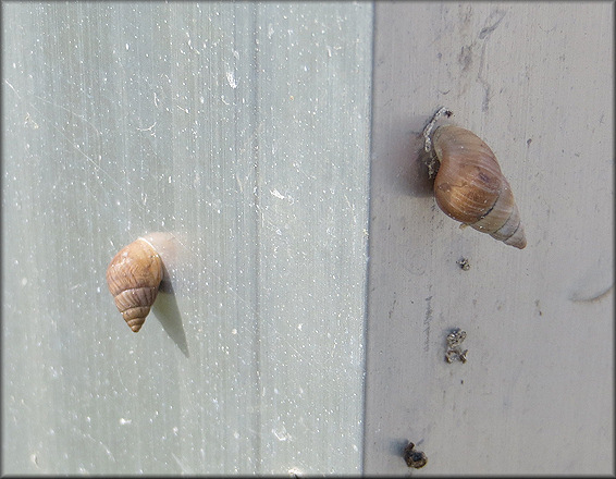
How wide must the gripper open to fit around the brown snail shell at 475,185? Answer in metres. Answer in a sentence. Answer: The span of the brown snail shell at 475,185 from edge to edge is 0.009 m.
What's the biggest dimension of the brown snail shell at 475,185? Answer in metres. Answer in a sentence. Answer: At its longest, the brown snail shell at 475,185 measures roughly 0.019 m.
